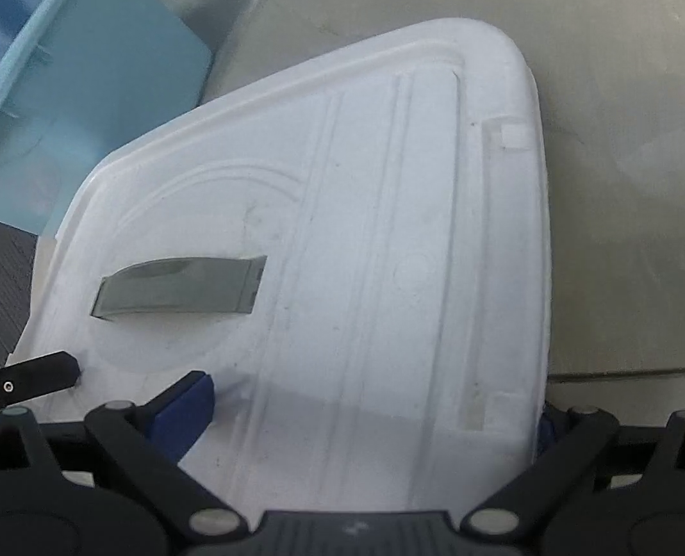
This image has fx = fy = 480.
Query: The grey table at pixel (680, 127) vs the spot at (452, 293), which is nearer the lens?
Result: the spot at (452, 293)
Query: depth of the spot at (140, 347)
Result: 18.0 cm
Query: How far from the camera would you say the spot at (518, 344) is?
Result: 9.9 cm
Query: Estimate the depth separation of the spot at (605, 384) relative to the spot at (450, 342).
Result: 4.2 cm
